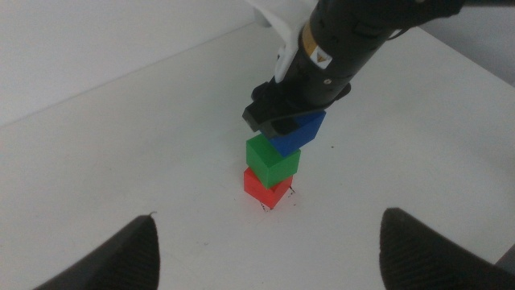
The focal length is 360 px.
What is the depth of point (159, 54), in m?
0.71
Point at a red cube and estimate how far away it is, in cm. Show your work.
Pixel: (269, 196)
Opposite edges: (244, 185), (285, 193)
Size in pixels = √((285 − 244)² + (193 − 185)²) = 42 px
Real size ≈ 6.0 cm
Distance from the camera = focal length × real size / size in pixels = 360 × 6.0 / 42 = 51.4 cm
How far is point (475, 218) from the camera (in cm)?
51.7
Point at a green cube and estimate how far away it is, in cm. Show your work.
Pixel: (274, 167)
Opposite edges: (246, 154), (294, 173)
Size in pixels = √((294 − 246)² + (173 − 154)²) = 52 px
Real size ≈ 7.0 cm
Distance from the camera = focal length × real size / size in pixels = 360 × 7.0 / 52 = 48.5 cm
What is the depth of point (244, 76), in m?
0.69
